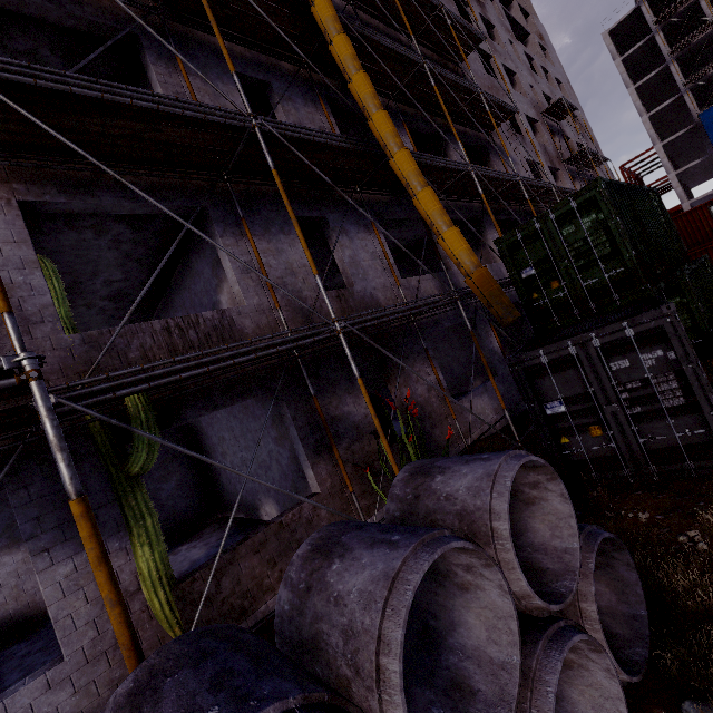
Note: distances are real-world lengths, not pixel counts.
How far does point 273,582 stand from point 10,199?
23.6ft

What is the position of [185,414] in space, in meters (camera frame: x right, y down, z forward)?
(-2.83, 0.97, 5.90)

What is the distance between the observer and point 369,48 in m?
9.77

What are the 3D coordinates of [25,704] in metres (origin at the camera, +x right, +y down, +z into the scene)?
(-3.73, 3.92, 4.02)

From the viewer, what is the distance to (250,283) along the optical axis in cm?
738

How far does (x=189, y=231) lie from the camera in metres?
8.77

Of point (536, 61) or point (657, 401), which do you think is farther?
point (536, 61)

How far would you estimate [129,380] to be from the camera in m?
4.04

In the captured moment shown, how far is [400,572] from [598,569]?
3.08 m

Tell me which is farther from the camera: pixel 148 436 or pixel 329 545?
pixel 148 436

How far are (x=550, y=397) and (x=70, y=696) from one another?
7867 mm

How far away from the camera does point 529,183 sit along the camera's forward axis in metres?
15.2

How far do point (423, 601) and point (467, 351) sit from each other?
15.8 metres

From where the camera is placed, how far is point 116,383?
3949 millimetres

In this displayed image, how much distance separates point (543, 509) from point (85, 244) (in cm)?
959

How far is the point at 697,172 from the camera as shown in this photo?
48875mm

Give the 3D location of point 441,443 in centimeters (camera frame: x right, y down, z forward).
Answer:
(228, 234, 953)

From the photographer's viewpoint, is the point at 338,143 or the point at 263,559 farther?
the point at 338,143

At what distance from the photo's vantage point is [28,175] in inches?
218

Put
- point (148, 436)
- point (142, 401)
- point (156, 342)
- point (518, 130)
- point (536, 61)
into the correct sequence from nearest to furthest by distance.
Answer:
point (148, 436) < point (142, 401) < point (156, 342) < point (518, 130) < point (536, 61)

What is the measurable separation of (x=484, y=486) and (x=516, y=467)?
12.3 inches

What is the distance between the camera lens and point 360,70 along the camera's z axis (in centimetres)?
753

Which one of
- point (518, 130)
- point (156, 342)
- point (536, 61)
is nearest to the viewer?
point (156, 342)
